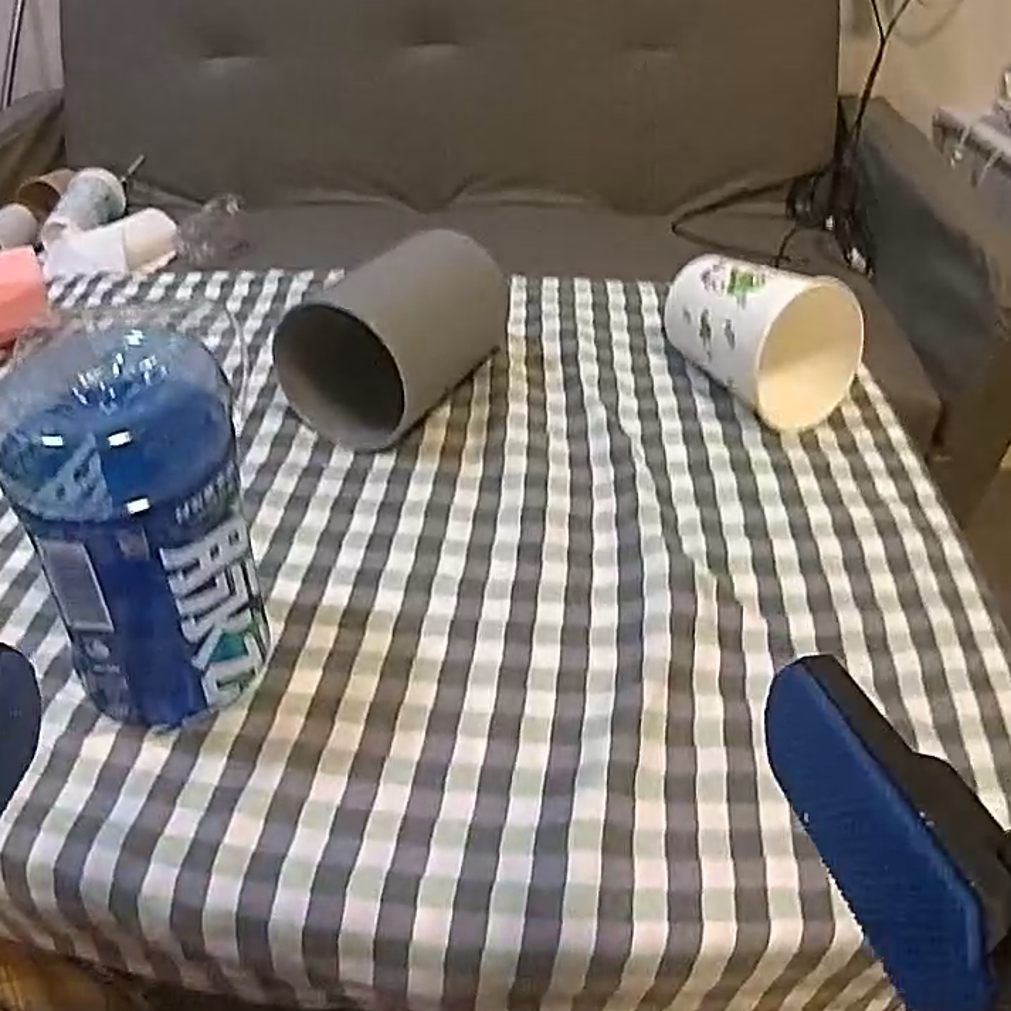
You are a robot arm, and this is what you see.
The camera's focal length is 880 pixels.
Question: If the lens is focused on the grey cup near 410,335, should I tell the photographer to turn the focus farther or nearer to sharpen the blue soda bottle near 111,424?
Answer: nearer

Question: Under the convention that brightness falls off with distance from the lens in a depth image, which object shows up more brightly, the grey cup or the blue soda bottle near 111,424?
Answer: the blue soda bottle

Question: If the photo were rotated 180 degrees, would the blue soda bottle near 111,424 be to the right or left of the grey cup?
Answer: right

